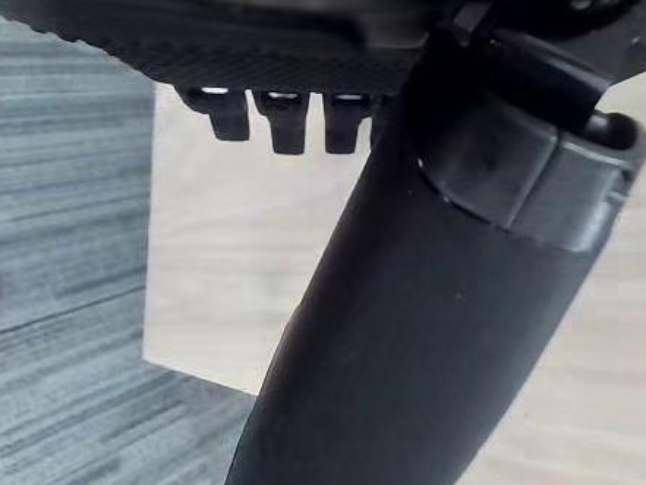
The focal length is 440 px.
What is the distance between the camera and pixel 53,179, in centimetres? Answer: It's about 56.8 cm away.
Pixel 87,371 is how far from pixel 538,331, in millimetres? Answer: Roughly 618 mm in a straight line.
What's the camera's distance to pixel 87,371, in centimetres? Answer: It's about 57.0 cm away.
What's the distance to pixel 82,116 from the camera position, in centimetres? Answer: Roughly 59.0 cm.
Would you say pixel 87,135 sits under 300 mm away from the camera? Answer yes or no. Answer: no
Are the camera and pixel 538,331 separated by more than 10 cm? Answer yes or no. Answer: no
